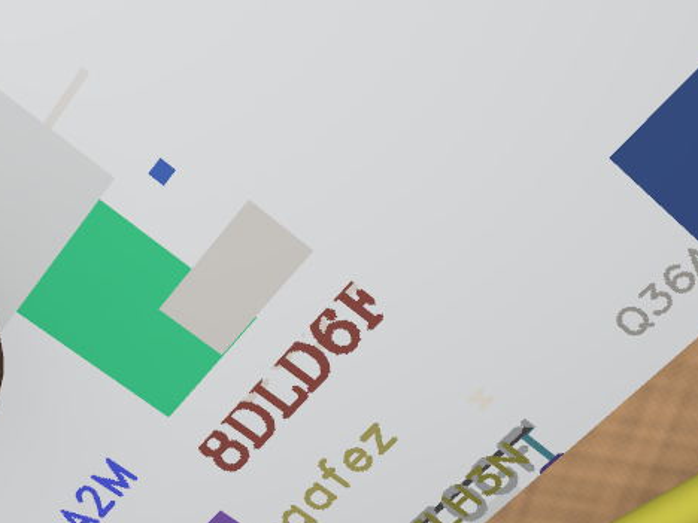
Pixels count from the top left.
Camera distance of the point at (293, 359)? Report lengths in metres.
About 0.150 m from the camera.
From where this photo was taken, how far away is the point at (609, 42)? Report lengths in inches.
5.2 in or so.
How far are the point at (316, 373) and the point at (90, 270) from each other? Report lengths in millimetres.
Looks like 46 mm.
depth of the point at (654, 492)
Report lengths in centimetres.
16.5 cm, roughly.
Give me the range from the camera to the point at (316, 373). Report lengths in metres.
Roughly 0.152 m.
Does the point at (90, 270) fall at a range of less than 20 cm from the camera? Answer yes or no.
yes
